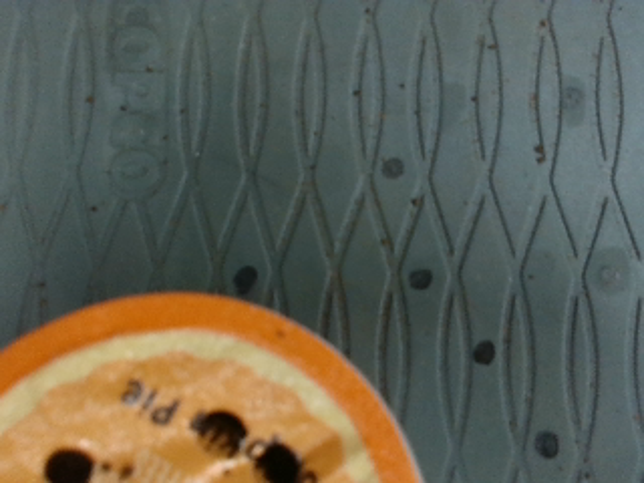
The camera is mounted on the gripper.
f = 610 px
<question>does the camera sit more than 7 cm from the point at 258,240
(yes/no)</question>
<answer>Yes</answer>
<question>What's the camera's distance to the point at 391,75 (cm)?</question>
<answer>10 cm</answer>
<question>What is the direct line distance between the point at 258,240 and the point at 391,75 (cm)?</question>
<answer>4 cm</answer>
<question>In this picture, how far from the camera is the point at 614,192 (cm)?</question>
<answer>10 cm</answer>
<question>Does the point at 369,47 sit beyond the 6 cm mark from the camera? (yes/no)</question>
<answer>Yes</answer>
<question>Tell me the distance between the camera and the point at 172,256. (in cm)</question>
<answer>10 cm</answer>
